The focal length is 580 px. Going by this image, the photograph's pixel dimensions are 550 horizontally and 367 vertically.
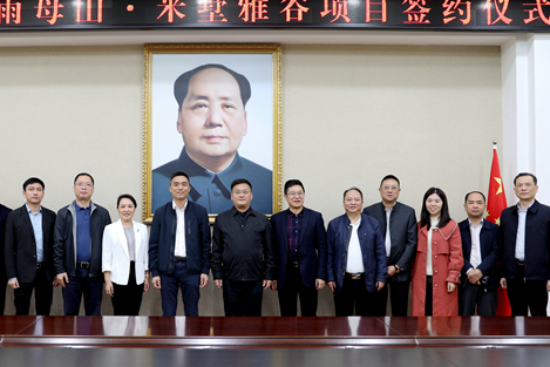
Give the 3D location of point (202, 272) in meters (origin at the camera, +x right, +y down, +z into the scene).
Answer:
(-0.54, 0.66, 4.20)

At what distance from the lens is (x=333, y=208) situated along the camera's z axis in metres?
5.05

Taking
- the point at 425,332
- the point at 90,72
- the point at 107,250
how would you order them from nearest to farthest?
the point at 425,332, the point at 107,250, the point at 90,72

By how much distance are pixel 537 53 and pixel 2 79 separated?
444 centimetres

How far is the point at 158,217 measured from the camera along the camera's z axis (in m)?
4.22

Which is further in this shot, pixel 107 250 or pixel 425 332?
pixel 107 250

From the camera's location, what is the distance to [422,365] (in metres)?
1.45

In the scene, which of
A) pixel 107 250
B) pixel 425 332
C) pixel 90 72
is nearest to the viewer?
pixel 425 332

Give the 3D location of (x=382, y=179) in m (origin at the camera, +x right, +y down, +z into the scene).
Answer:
(0.84, -0.02, 4.76)

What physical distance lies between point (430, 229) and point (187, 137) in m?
2.06

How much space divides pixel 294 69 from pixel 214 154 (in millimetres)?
1018

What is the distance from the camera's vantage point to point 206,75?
4917mm

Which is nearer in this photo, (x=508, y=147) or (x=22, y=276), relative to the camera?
(x=22, y=276)

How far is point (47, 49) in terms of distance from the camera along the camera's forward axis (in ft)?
16.0

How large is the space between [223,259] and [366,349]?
103 inches

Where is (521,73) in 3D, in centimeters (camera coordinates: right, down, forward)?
(199, -89, 508)

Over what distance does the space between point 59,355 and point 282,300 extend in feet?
10.2

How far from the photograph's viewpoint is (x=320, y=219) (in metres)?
4.43

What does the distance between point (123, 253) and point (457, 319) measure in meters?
2.51

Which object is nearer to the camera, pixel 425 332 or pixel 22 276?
pixel 425 332

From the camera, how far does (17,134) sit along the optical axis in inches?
189

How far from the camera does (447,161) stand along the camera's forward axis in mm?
5200

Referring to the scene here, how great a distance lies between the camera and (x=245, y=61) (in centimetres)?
496
